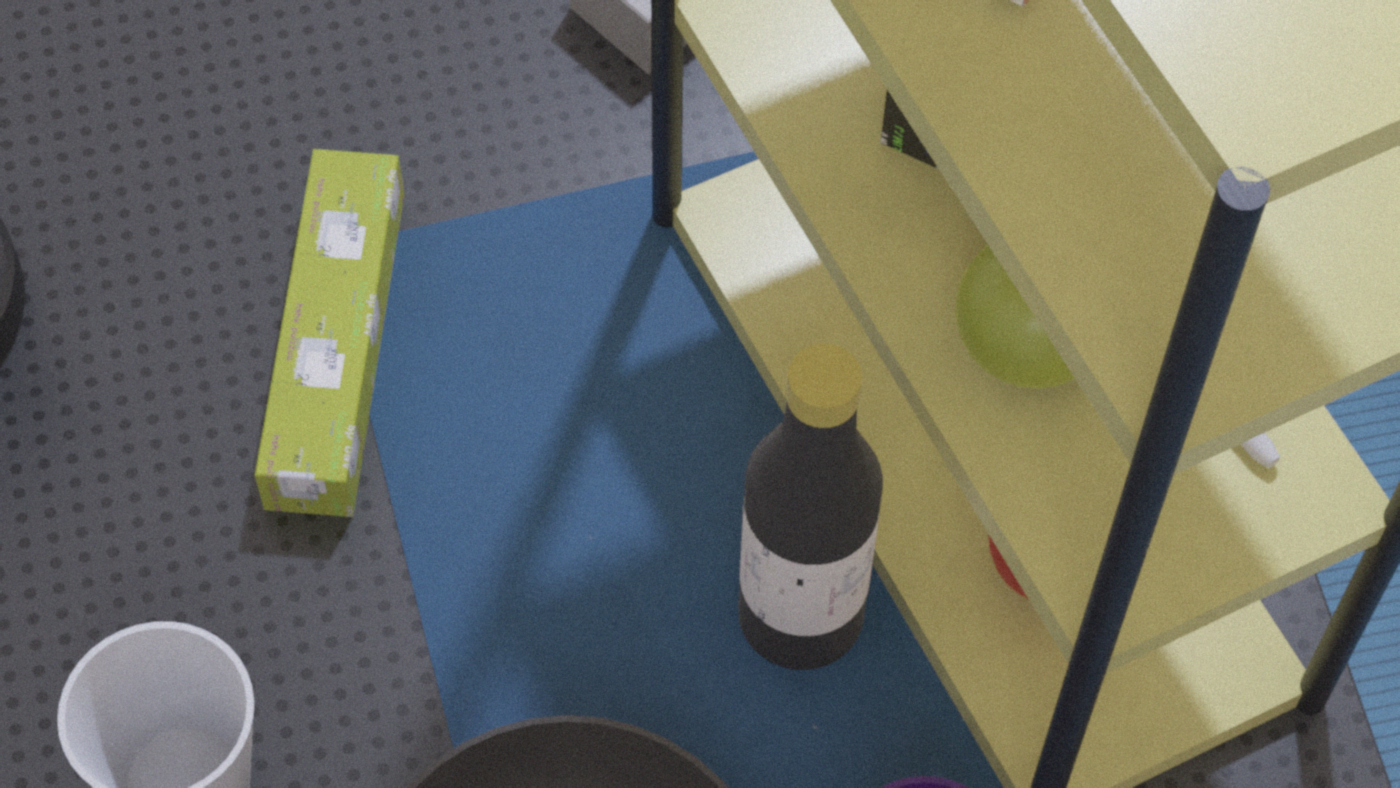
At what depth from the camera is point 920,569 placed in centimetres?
135.1

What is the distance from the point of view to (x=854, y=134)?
4.132 feet

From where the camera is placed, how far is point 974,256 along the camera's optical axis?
122.9 cm

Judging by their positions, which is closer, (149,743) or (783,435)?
(783,435)

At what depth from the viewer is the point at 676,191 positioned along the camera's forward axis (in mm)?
1435

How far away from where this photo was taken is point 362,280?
1.401 metres

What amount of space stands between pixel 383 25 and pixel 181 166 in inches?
5.32

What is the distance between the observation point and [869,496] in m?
1.222

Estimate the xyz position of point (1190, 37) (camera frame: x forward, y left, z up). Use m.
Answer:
(0.855, -0.147, 0.107)

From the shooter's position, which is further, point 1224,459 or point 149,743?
point 149,743

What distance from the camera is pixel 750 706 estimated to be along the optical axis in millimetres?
1334

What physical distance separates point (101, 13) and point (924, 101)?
0.626 metres

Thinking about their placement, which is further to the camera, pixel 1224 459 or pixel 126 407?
pixel 126 407

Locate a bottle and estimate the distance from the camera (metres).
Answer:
[810,519], 1.214 metres

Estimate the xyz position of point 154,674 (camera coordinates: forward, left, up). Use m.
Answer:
(1.283, 0.246, -0.126)

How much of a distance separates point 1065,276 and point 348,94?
58.7 centimetres

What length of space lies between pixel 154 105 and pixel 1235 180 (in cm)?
80.4

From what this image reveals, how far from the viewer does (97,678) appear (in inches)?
49.57
